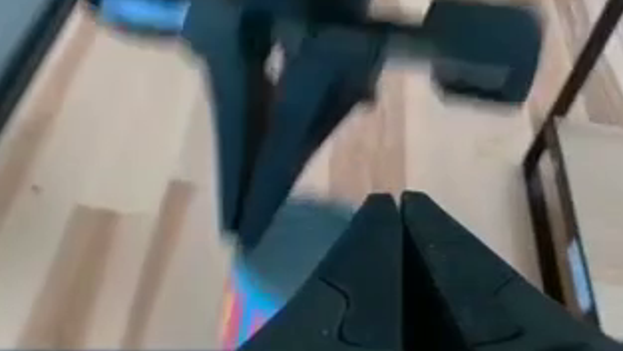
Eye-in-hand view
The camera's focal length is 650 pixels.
Input: How far does the surface at [604, 152] lie from the point of view of this shot?
Output: 359mm.
Input: Between the surface at [66, 342] and the surface at [436, 292], what's the distance?
Output: 260mm.
Input: Is the surface at [401, 120] more distant from the camera than 900mm? Answer yes or no.
Output: No.
Input: Can you tell how far the surface at [436, 292] is from the camera?
Output: 75mm.
Input: Which one is deeper in the image, the surface at [604, 116] or the surface at [66, 342]?
Output: The surface at [604, 116].
